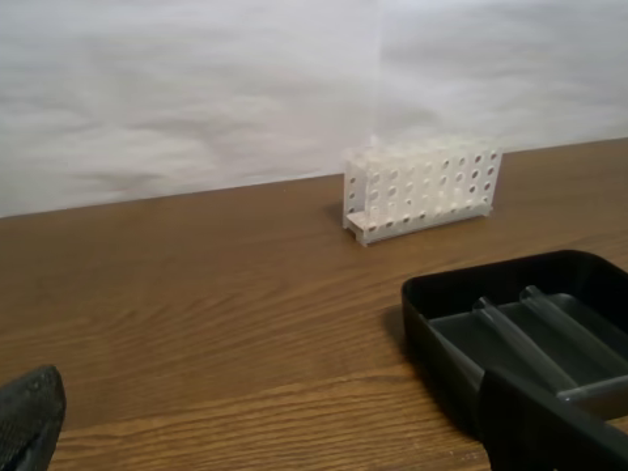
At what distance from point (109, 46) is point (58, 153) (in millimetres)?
160

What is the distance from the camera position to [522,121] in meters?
0.72

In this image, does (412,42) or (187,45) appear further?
(412,42)

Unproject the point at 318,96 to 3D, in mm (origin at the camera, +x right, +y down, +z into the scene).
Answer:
(5, -197, 603)

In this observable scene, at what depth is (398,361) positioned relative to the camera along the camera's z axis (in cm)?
34.1

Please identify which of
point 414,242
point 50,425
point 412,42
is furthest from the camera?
point 412,42

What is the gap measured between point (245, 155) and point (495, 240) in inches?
13.64

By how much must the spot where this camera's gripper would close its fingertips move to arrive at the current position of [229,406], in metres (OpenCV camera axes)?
(-0.051, 0.087, 0.204)

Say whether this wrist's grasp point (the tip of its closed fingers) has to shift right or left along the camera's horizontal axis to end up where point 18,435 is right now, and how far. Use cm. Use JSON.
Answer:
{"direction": "left", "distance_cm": 4.7}

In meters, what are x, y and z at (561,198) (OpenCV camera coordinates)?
(0.323, -0.049, 0.594)

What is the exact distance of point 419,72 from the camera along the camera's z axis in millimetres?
629

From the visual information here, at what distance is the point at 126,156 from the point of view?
568 mm

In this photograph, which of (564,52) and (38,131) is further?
(564,52)

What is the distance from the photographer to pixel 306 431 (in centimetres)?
28.5

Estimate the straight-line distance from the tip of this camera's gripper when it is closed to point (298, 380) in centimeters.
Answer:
23.8

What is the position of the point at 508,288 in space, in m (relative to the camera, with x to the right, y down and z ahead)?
(0.169, 0.047, 0.392)

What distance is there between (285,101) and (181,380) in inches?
16.20

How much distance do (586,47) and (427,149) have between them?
389mm

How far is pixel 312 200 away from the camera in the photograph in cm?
59.4

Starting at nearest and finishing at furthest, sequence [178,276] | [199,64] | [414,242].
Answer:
[178,276], [414,242], [199,64]

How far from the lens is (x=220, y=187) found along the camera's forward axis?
63.0 cm

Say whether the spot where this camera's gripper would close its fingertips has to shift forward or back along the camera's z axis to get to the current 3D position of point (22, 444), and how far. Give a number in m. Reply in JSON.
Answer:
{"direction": "back", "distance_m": 0.017}

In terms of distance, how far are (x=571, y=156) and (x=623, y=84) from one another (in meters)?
0.14

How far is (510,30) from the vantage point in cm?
63.7

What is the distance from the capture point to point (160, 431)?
28.1 cm

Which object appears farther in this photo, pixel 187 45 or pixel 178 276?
pixel 187 45

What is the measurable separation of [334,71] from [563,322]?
1.351 feet
